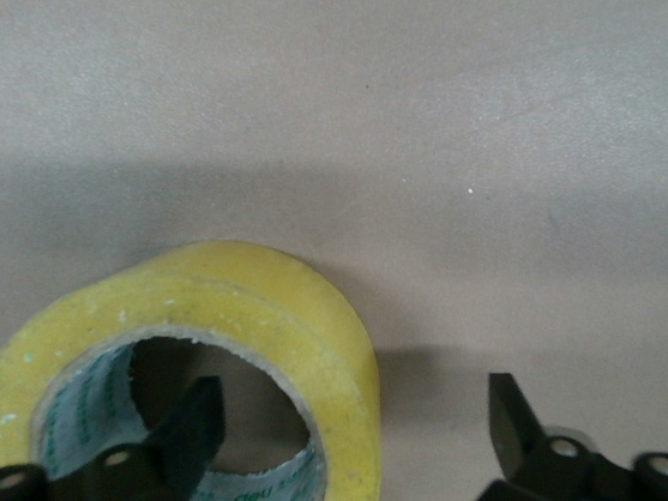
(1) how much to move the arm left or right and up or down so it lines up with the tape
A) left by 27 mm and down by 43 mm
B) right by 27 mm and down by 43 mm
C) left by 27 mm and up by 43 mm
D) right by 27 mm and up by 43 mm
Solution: C
